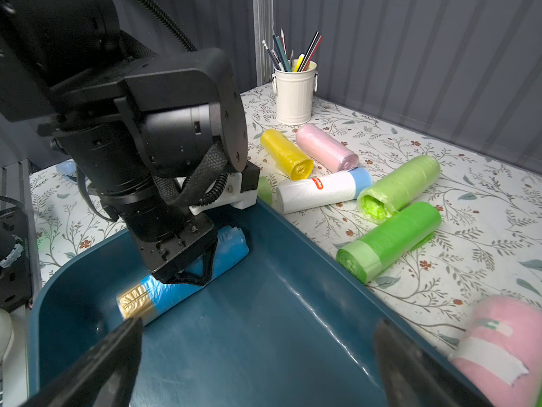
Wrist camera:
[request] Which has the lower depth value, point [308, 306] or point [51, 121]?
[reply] The closer one is point [51, 121].
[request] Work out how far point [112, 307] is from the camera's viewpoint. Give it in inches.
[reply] Close to 10.7 in.
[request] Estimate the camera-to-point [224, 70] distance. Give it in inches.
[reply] I'd estimate 5.2 in.
